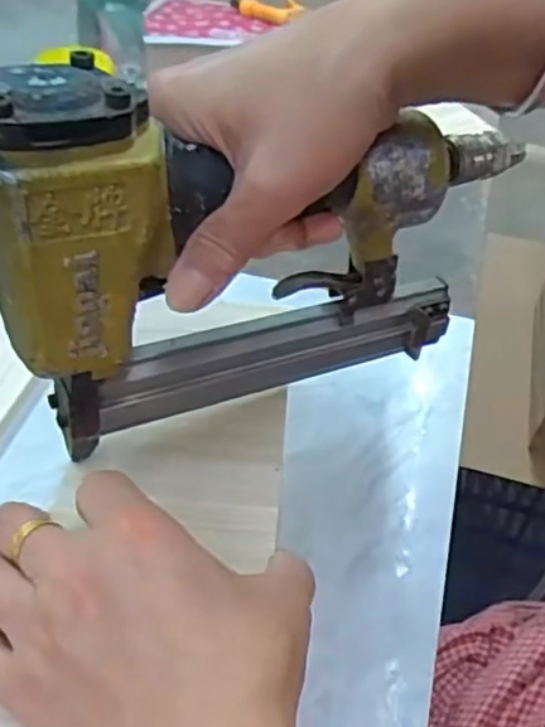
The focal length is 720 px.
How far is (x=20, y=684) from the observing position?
0.789 ft

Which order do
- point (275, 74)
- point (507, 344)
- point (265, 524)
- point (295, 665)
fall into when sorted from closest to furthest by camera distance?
1. point (295, 665)
2. point (275, 74)
3. point (265, 524)
4. point (507, 344)

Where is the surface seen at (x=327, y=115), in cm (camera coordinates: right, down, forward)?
(1.9, -8.5, 24.9)

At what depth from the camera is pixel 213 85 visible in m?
0.257

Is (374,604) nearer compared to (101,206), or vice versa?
(101,206)

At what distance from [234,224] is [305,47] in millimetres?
65

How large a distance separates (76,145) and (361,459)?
266 mm

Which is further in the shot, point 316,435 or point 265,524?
point 316,435

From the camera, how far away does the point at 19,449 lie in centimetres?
42.0

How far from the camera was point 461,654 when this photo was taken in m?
0.402

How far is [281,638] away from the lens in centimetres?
23.3

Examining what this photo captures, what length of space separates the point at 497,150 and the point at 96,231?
0.204m

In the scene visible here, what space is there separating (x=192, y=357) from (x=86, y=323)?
7.5 cm

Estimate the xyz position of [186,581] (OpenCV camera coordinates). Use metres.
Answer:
(-0.029, 0.073, 0.238)

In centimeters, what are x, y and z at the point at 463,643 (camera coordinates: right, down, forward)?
(10.8, 15.8, 40.6)

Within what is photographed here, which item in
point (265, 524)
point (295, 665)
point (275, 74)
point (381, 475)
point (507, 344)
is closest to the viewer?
point (295, 665)

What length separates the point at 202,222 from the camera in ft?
0.895

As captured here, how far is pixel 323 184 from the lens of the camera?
10.24 inches

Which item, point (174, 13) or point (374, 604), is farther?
point (174, 13)

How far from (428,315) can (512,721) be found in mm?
199

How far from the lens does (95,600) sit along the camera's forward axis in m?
0.237

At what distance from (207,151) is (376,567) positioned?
228 mm

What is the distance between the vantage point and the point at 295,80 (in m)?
0.249
